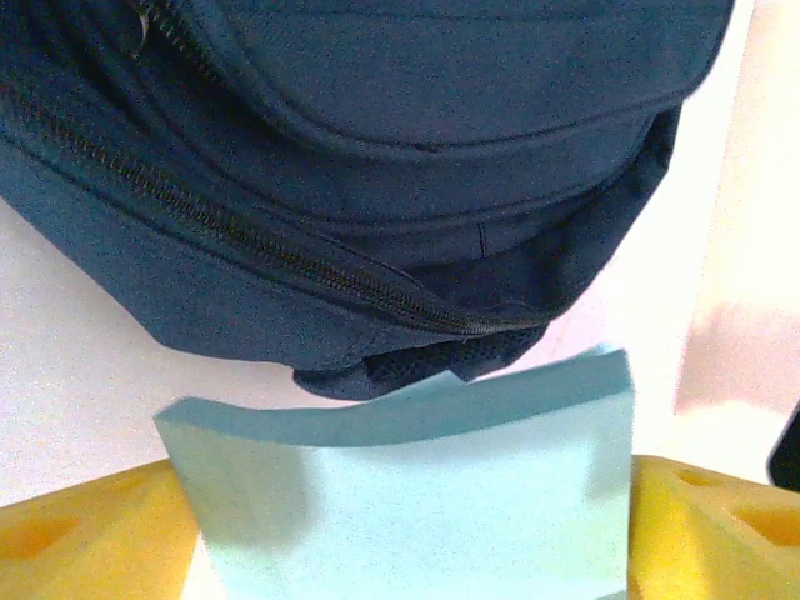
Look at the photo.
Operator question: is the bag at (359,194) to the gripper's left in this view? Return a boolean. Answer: True
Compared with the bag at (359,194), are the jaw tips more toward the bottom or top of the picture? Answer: Bottom
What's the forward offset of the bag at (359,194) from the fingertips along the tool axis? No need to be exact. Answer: 7 cm
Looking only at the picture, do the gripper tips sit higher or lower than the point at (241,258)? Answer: Lower
